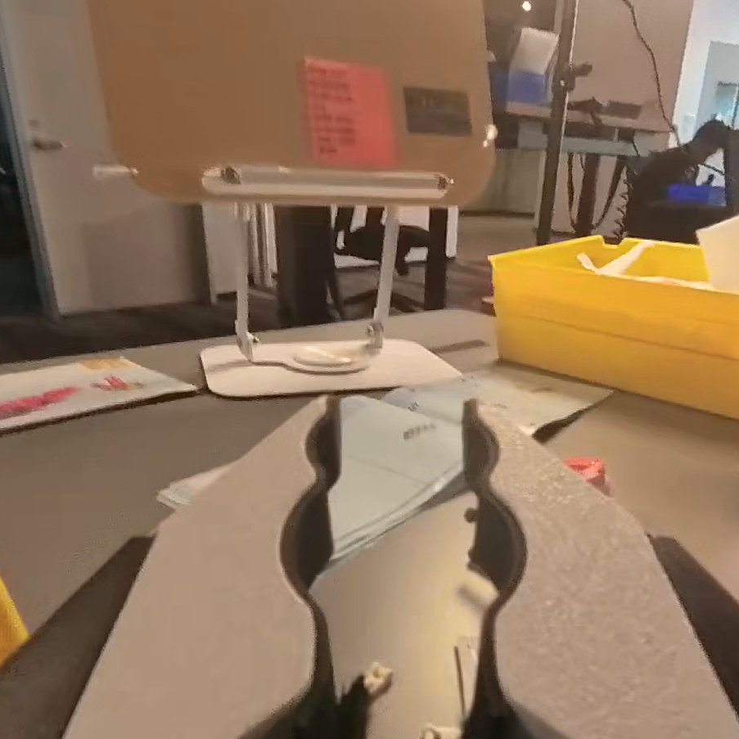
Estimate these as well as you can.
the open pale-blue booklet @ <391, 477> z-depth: 39 cm
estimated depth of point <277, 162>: 57 cm
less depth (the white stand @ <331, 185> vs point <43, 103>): the white stand @ <331, 185>
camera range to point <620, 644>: 7 cm
